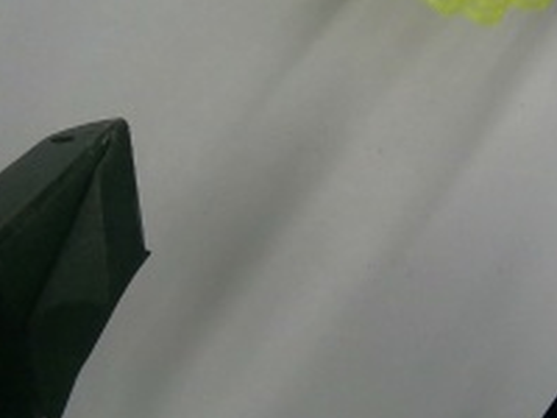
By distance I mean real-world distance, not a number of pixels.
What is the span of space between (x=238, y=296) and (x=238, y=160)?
39 millimetres

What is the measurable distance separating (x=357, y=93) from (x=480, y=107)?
3.8 cm

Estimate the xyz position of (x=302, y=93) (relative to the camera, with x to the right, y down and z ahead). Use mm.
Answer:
(7, -32, 166)

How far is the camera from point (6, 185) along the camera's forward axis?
80mm

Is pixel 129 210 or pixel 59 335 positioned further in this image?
pixel 129 210

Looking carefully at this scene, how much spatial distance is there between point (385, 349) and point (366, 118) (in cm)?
7.1

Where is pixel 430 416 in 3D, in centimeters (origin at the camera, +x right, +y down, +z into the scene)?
(4.9, 6.6, 19.0)

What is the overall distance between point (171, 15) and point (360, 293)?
0.094 metres

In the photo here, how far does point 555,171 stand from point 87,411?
154mm

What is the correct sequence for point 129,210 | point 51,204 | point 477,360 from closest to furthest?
point 51,204 → point 129,210 → point 477,360

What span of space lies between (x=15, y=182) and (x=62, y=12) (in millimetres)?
90

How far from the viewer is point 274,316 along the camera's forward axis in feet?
0.582

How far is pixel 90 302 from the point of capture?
8.8 cm

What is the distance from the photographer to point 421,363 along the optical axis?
18.6 cm

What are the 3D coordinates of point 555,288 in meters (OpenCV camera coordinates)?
(0.090, 0.026, 0.187)

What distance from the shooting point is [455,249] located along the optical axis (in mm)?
181

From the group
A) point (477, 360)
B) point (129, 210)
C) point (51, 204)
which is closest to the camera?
point (51, 204)

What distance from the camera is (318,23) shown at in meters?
0.163

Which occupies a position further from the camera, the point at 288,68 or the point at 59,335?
the point at 288,68

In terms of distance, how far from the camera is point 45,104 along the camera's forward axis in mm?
159

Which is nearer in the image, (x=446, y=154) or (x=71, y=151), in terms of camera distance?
(x=71, y=151)

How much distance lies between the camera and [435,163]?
175mm

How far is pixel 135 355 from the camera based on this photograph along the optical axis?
17.4 centimetres
